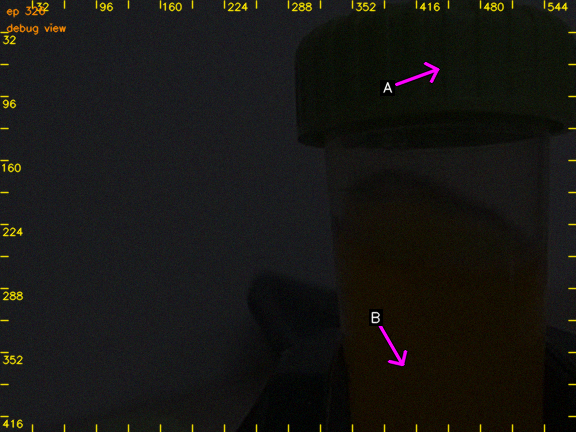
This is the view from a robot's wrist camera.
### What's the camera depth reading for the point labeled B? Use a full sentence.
The camera is separated from the point labeled B by 75 mm.

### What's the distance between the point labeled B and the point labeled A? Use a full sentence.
Measured in 3D, the distance from the point labeled B to the point labeled A is 31 mm.

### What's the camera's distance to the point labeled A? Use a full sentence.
By my estimate, the point labeled A is 68 mm from the camera.

